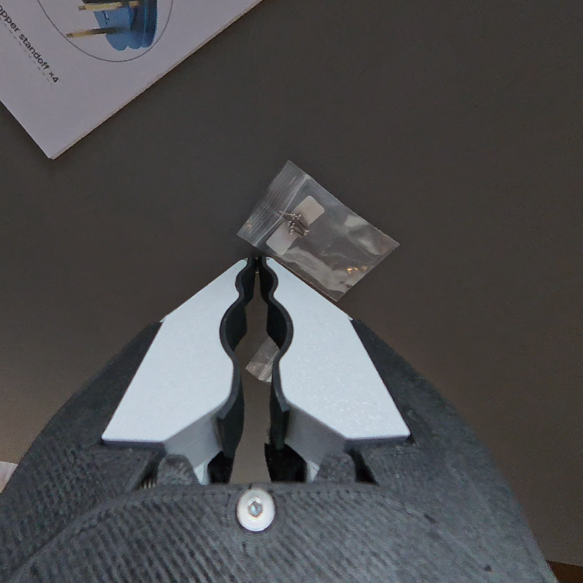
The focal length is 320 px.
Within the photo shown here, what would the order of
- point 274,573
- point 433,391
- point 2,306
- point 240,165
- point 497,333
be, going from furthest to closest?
point 497,333 > point 2,306 > point 240,165 > point 433,391 > point 274,573

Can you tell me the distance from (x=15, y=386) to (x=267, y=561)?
0.212 meters

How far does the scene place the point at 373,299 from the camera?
6.61 inches

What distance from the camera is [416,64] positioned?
118 millimetres

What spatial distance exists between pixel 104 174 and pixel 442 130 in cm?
13.7

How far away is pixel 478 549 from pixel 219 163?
0.435 ft

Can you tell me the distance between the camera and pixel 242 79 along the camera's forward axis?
0.114 m

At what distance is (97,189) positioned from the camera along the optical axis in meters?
0.128

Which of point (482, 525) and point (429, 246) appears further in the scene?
point (429, 246)

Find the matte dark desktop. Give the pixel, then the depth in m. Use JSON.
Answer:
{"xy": [457, 73], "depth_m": 0.121}

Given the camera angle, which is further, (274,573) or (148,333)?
(148,333)

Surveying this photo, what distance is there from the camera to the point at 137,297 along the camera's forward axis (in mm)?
155

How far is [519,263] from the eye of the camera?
6.47 inches

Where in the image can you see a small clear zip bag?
[321,233]

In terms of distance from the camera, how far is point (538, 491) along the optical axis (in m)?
0.271

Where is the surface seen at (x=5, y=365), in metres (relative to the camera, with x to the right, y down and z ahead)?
(-0.167, 0.043, 0.170)

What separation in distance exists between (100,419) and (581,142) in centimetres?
19.2

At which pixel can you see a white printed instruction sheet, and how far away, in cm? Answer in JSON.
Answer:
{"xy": [5, 52], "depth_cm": 10.1}

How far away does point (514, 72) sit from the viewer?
0.403ft

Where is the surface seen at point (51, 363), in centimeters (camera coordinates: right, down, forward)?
(-14.0, 4.1, 17.2)
